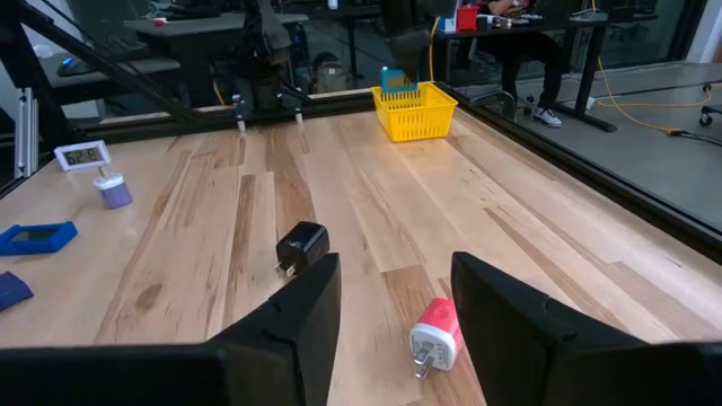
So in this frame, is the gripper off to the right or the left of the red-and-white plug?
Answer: left
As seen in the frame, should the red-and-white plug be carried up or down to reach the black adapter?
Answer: up
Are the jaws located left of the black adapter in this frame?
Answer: No
